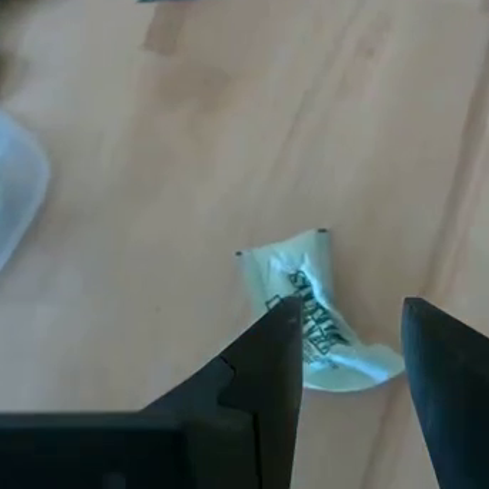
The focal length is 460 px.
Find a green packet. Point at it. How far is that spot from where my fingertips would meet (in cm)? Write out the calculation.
Where the fingertips would meet: at (354, 317), depth ≈ 11.0 cm
Green packet: at (347, 365), depth ≈ 14.3 cm
Ahead = object depth - fingertip depth = 14.3 - 11.0 = 3.3 cm
Right of the fingertips ≈ 0.1 cm
Down from the fingertips ≈ 2.1 cm
Straight-line distance = sqrt(ahead^2 + right^2 + down^2) = sqrt(3.3^2 + 0.1^2 + 2.1^2) = 3.9 cm
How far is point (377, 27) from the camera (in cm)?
15.8
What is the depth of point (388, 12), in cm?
15.8
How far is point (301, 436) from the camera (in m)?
0.147
